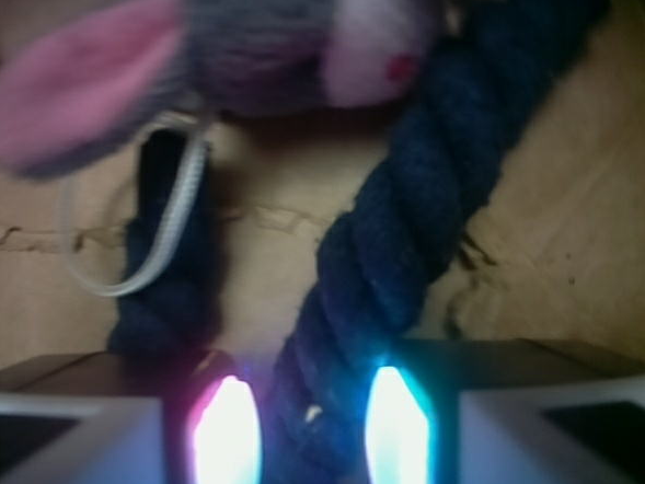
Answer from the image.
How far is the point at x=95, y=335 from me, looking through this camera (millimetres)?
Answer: 68 mm.
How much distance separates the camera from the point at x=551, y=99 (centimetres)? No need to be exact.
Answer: 7 cm.
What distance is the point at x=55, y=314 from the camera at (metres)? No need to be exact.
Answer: 0.07 m.
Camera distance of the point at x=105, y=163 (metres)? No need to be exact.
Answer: 0.07 m.
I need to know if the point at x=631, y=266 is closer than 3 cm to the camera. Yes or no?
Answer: No.
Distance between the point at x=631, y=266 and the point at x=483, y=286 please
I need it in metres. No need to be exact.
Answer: 0.03 m.
